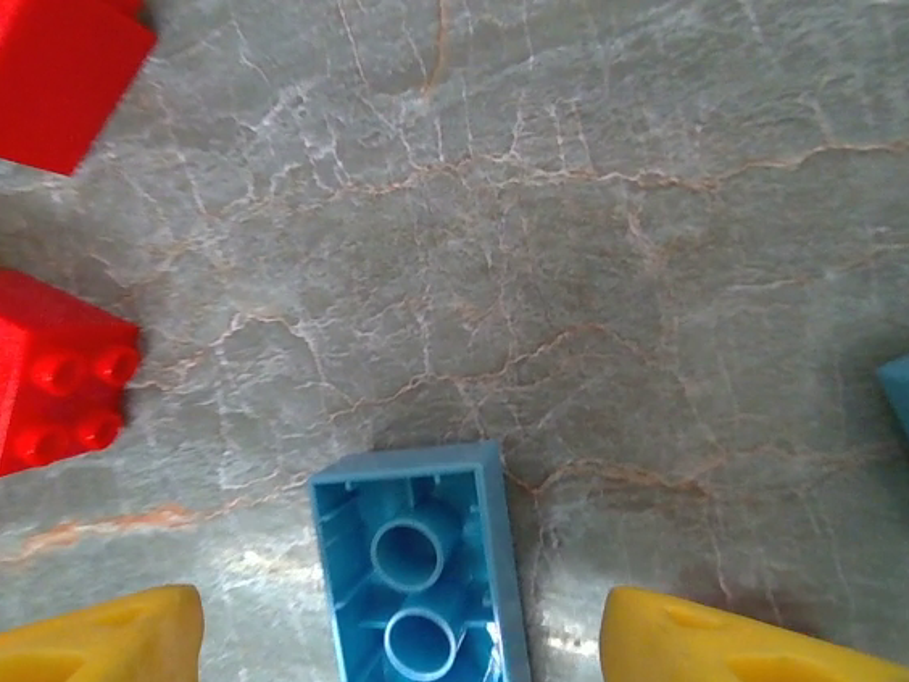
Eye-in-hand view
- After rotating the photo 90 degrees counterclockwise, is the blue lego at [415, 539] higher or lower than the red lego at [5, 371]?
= higher
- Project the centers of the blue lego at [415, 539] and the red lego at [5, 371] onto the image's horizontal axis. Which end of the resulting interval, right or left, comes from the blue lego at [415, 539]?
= right
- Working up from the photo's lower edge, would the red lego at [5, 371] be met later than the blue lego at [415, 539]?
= yes
